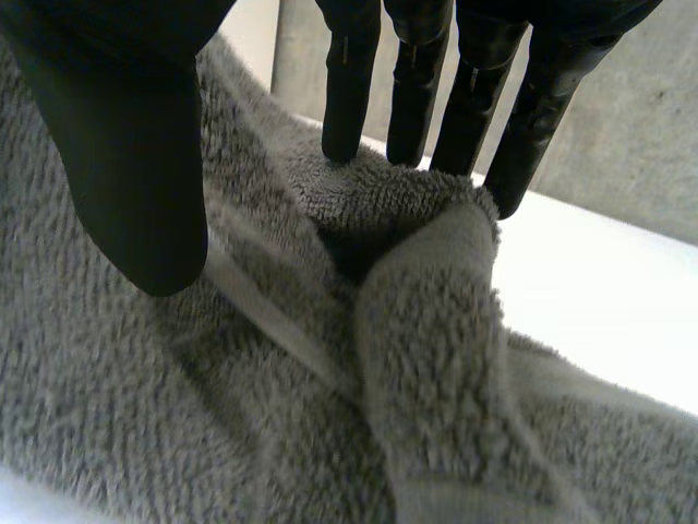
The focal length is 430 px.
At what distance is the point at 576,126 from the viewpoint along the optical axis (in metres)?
0.56

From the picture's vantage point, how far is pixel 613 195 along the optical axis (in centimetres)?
55.1

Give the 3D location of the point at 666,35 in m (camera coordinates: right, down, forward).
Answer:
(0.365, -0.253, 0.484)

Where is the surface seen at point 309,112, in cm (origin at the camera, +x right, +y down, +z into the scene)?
(-7.2, -29.0, 85.8)

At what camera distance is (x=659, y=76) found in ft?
1.63

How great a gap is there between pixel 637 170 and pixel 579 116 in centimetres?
10.0

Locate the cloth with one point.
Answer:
(436, 359)

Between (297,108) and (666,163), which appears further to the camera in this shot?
(297,108)

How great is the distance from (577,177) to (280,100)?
595 millimetres

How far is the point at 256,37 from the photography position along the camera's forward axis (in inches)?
32.51

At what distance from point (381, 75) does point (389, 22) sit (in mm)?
82

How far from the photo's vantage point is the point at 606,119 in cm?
53.8

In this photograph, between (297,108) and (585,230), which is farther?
(297,108)

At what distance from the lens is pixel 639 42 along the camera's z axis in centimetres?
50.1

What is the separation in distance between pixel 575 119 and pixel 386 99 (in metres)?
0.30

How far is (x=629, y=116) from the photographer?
52.1cm

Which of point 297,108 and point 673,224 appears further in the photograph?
point 297,108

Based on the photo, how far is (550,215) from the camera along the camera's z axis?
0.53 m
